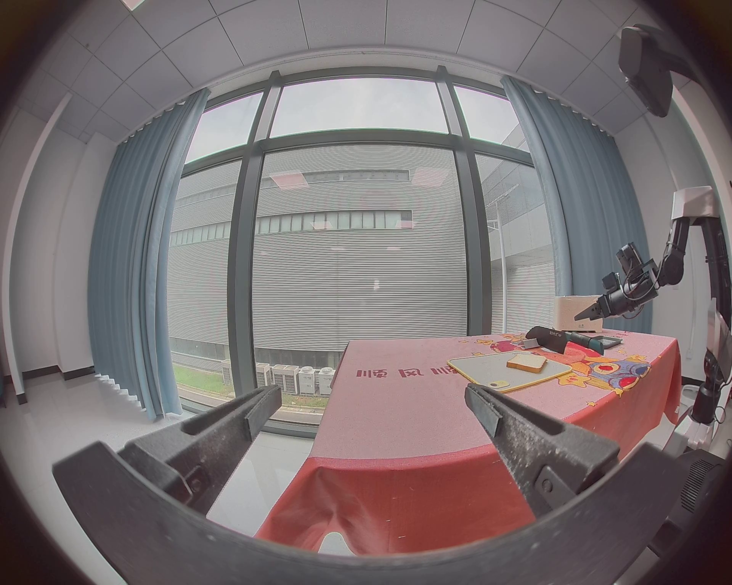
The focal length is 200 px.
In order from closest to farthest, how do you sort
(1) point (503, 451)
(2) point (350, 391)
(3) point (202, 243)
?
1. (1) point (503, 451)
2. (2) point (350, 391)
3. (3) point (202, 243)

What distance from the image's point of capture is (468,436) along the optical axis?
0.186 meters

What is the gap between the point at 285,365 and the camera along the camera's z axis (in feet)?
3.850

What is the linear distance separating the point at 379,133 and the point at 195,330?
1.902 metres

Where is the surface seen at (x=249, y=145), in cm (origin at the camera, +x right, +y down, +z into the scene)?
(-79.2, -98.6, 103.2)

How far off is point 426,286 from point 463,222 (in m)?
0.494

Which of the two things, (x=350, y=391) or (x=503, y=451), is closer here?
(x=503, y=451)

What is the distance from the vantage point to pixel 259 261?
3.878 feet

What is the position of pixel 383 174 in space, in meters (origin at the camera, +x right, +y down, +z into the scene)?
(0.112, -0.762, 1.181)

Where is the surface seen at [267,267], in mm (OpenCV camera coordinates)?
(-635, -147, 1181)

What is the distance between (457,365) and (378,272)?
80.9cm

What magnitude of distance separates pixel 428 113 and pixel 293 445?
252.9 cm

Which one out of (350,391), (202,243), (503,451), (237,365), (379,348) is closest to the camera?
(503,451)

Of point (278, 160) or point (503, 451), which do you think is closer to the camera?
point (503, 451)

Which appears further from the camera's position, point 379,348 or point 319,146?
point 319,146

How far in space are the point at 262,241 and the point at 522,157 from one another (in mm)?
2054

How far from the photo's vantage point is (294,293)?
1176 millimetres

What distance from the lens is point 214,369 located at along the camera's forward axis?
1.123 metres

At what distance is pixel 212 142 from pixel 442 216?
194.0cm

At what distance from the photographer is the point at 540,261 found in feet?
3.599

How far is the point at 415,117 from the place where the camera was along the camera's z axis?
1.196 m

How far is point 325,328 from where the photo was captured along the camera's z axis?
117.1cm

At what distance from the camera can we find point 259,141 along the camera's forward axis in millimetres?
1097
